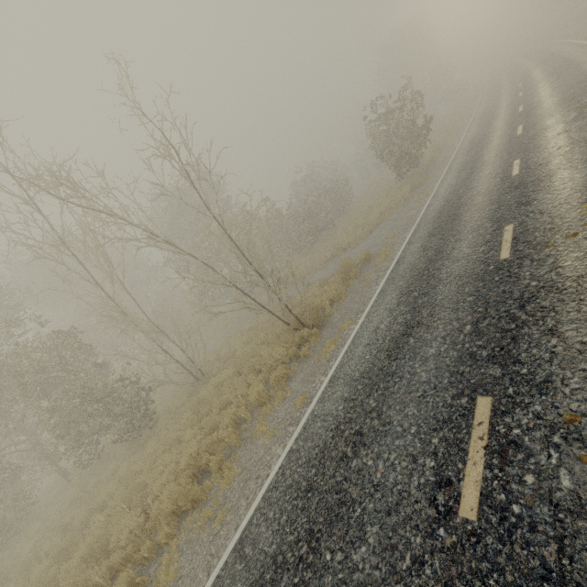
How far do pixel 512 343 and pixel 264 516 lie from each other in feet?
15.6

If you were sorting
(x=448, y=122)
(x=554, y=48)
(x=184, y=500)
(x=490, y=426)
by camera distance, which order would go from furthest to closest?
(x=448, y=122) → (x=554, y=48) → (x=184, y=500) → (x=490, y=426)

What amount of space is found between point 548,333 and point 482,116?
25774 millimetres

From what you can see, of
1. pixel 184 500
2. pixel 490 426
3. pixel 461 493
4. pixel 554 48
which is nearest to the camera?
pixel 461 493

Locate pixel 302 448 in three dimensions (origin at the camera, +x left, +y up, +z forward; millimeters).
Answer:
(-167, -2954, 5609)

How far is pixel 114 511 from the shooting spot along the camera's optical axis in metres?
8.95

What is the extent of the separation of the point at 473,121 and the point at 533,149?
58.1 ft

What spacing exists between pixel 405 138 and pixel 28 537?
29530 millimetres

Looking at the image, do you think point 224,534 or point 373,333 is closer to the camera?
point 224,534

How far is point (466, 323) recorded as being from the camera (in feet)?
17.2

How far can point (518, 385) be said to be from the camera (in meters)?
3.69

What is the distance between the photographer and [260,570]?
407 cm

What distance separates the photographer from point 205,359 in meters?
17.5

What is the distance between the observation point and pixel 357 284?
37.7ft

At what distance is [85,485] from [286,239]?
2092 centimetres

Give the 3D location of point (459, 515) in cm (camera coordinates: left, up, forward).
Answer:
(-171, -227, 301)

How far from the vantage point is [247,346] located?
14062 mm

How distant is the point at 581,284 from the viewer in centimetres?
429

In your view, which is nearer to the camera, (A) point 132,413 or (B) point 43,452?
(A) point 132,413

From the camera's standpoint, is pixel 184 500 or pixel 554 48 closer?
pixel 184 500

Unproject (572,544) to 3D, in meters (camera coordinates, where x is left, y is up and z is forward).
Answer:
(-2.25, -2.02, 2.36)

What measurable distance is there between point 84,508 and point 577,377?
14.2 metres

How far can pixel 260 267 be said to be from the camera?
31.7 feet
